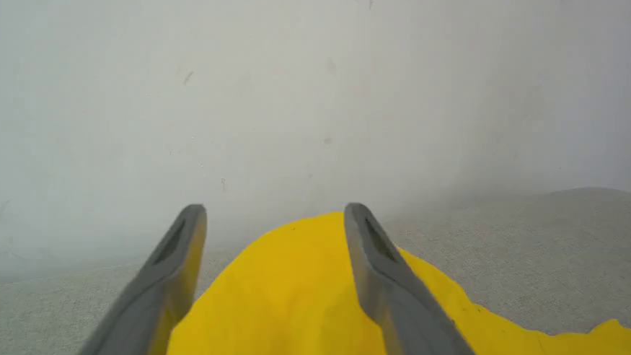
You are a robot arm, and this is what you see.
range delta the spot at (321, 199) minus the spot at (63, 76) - 0.173m
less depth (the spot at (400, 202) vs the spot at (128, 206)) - The spot at (128, 206)
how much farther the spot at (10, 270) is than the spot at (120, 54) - 0.084m
